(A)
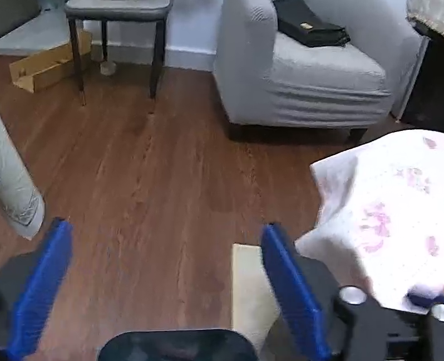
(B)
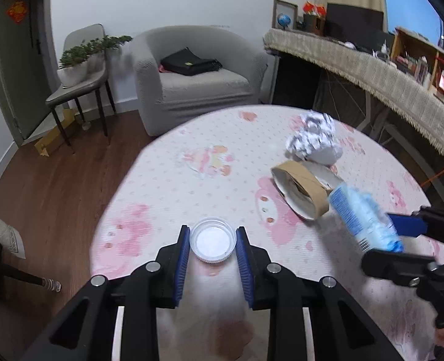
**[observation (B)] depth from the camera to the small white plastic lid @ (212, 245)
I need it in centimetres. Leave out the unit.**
12.4

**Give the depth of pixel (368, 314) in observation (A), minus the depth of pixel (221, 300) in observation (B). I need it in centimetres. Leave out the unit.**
-2.7

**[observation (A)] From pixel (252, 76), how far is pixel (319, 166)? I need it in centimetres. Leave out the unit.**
66.7

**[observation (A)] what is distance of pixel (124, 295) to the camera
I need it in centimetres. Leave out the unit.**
76.0

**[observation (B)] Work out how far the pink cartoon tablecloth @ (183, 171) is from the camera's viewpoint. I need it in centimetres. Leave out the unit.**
19.1

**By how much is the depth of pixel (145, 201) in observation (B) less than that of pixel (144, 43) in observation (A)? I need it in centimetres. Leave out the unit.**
146.6

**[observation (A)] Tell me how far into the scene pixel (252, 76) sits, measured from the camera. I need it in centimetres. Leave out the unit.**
106.2

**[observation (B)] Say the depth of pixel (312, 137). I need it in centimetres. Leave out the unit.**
17.7

